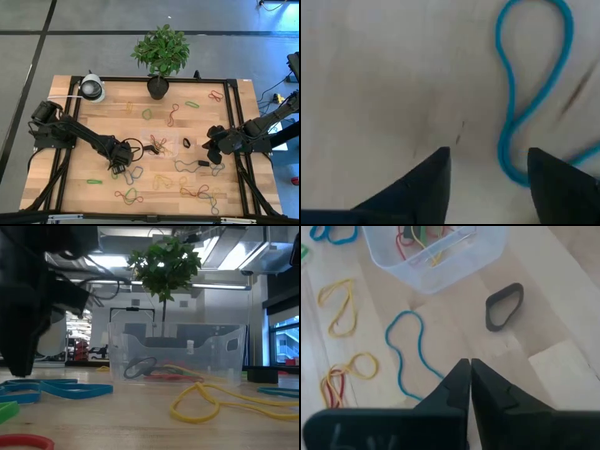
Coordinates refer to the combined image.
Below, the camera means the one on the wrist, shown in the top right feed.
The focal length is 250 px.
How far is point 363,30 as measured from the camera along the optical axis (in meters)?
0.101

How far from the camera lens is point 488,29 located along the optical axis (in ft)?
0.319

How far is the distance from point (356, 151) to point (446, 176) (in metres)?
0.048

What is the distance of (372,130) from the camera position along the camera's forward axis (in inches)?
4.39

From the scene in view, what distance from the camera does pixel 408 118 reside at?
0.109 meters

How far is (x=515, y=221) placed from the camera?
0.117 meters

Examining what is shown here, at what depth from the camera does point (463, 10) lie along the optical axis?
9.6 cm

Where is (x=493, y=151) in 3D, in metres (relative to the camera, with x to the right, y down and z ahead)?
(0.019, 0.017, 0.109)

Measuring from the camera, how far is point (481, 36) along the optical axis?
0.321 feet

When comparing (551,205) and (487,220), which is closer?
(551,205)

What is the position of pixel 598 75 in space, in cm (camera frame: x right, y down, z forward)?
(5.9, -1.5, 9.8)

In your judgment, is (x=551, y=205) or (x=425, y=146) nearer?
(x=551, y=205)

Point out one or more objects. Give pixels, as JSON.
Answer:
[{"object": "blue rubber band", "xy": [534, 73]}]

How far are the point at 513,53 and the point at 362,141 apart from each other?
2.96 inches

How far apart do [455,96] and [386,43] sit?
0.035 m

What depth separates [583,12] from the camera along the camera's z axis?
9.3 cm
